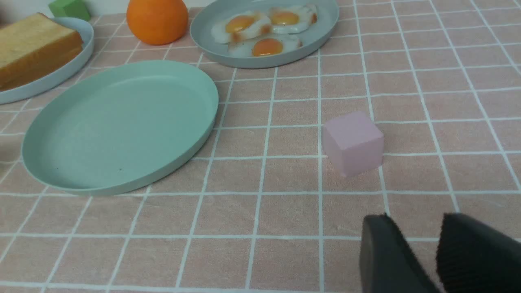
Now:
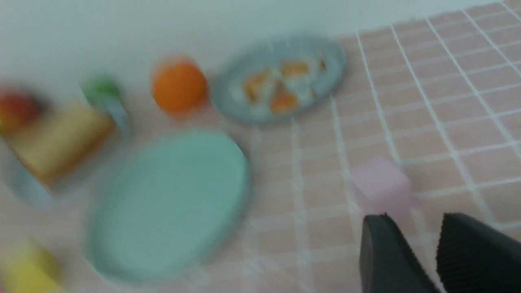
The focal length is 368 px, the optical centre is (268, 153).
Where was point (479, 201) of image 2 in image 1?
[445, 167]
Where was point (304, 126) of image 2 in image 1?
[285, 74]
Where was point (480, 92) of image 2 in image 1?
[465, 68]
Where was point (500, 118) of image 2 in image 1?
[479, 94]
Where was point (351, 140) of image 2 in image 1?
[330, 93]
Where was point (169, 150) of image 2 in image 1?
[139, 75]
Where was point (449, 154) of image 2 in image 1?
[425, 120]
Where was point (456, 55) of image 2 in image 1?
[448, 30]
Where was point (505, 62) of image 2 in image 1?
[495, 44]
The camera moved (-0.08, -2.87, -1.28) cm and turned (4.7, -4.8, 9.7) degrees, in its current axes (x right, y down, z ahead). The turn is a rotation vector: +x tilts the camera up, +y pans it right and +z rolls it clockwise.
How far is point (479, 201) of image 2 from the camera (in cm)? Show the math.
In image 1: (445, 167)
Lens distortion: small
Corrected for the turn = (445, 167) rotated by (-4.7, 4.8, -9.7) degrees = (488, 164)
Parallax in y = 164 − 201 = -37 px
Pixels from centre = 164 − 153 = 11 px
Depth = (focal length × move down − pixels from centre × move ahead) ÷ parallax = (368 × (-2.87) − 11 × (-1.28)) ÷ (-37) = (-1056.16 − (-14.08)) ÷ (-37) = -1042.08 ÷ (-37) = 28.2 cm
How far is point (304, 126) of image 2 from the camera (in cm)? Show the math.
In image 1: (285, 74)
Lens distortion: small
Corrected for the turn = (285, 74) rotated by (-4.7, 4.8, -9.7) degrees = (305, 100)
Parallax in y = 100 − 126 = -26 px
Pixels from centre = 100 − 153 = -53 px
Depth = (focal length × move down − pixels from centre × move ahead) ÷ parallax = (368 × (-2.87) − (-53) × (-1.28)) ÷ (-26) = (-1056.16 − 67.84) ÷ (-26) = -1124 ÷ (-26) = 43.2 cm
